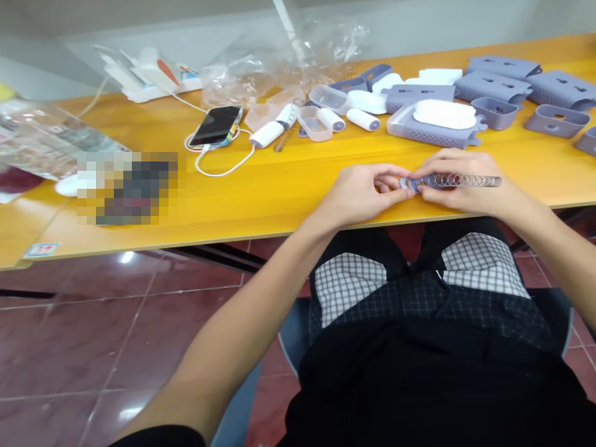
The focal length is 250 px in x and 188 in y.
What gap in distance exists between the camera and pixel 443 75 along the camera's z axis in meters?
0.40

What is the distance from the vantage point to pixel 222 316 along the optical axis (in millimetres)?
304

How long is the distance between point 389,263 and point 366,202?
0.34 metres

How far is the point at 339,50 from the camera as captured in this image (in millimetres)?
506

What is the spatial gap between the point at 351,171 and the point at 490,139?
255 millimetres

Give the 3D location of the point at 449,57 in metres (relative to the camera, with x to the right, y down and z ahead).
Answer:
(0.284, -0.435, 0.403)

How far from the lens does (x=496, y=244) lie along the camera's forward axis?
38.0cm

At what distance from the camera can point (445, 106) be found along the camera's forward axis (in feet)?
0.99

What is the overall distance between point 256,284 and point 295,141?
0.32m

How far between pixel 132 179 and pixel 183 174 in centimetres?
6.7

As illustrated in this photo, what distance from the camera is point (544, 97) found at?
294mm

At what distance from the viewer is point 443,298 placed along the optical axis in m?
0.34

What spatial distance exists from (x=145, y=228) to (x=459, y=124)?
515mm

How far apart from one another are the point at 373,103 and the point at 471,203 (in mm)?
337

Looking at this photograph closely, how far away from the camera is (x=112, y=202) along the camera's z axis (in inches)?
19.10

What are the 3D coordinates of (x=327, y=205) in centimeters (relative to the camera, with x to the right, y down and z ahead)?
(3.2, -2.6, 27.9)

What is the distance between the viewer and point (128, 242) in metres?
0.47

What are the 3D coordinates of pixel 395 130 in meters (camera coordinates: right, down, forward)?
(0.150, -0.198, 0.363)
